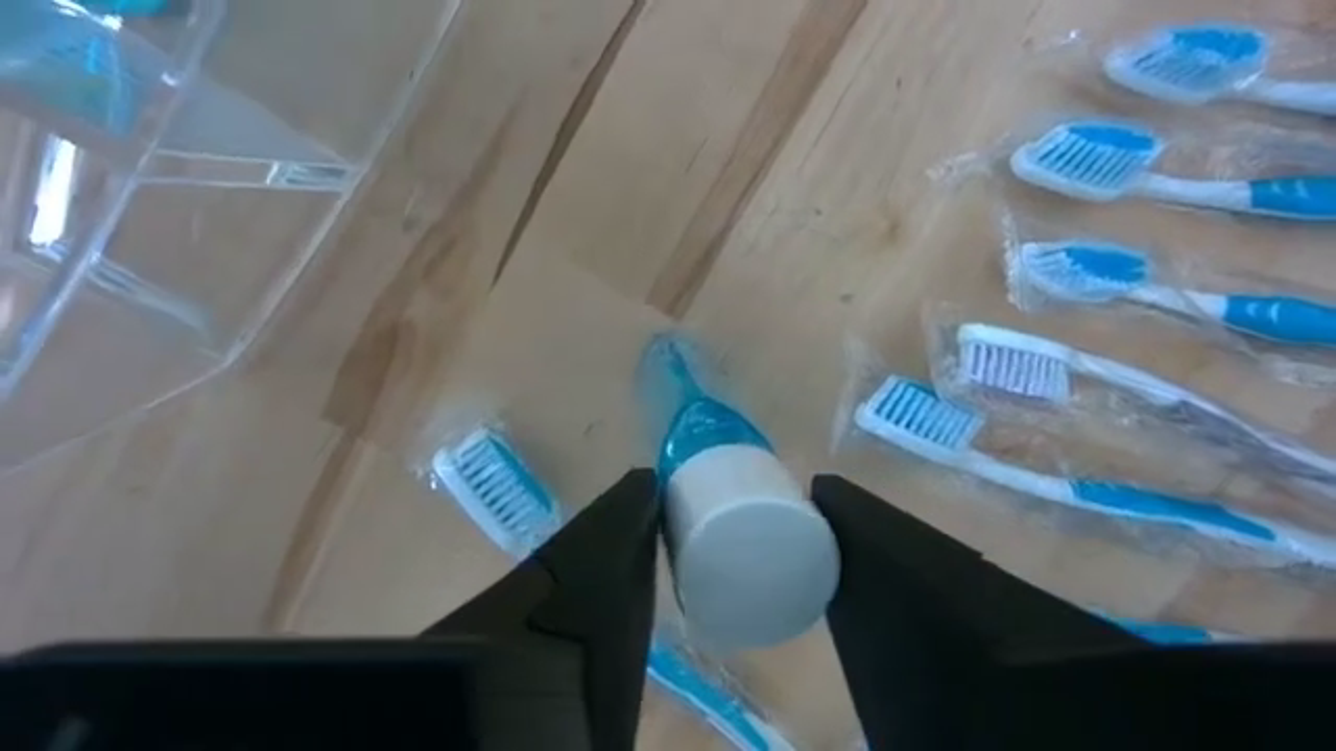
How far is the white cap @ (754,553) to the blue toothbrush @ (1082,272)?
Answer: ~129 millimeters
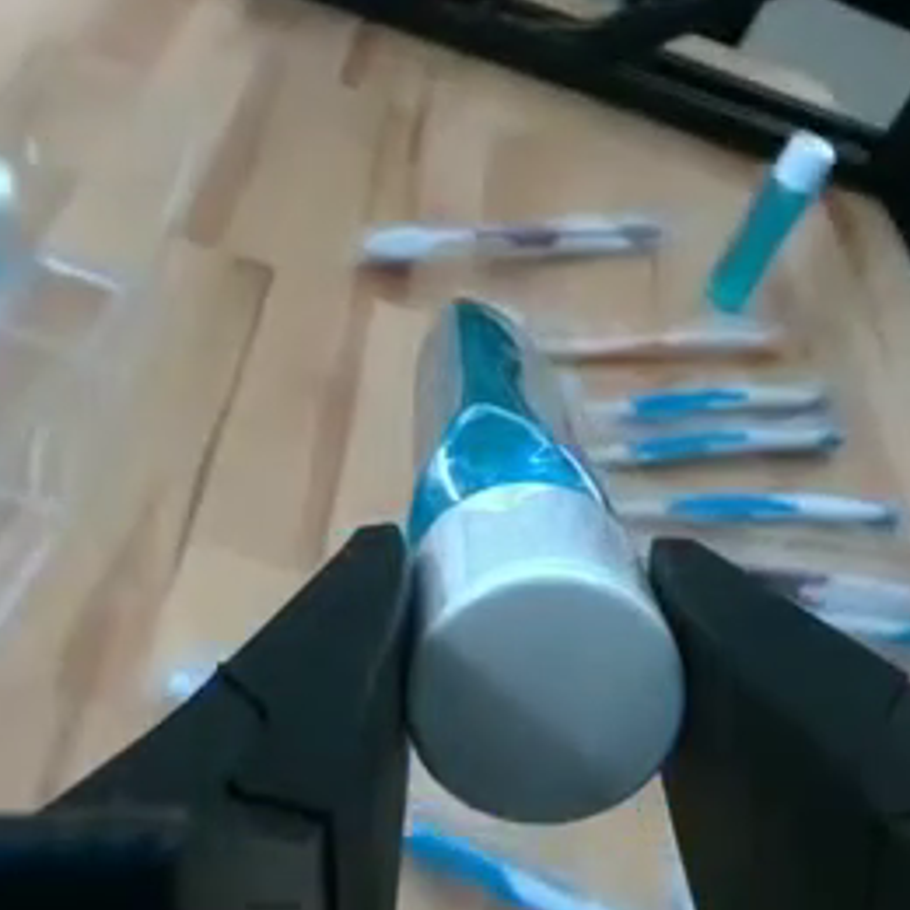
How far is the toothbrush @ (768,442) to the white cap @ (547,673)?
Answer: ~429 millimeters
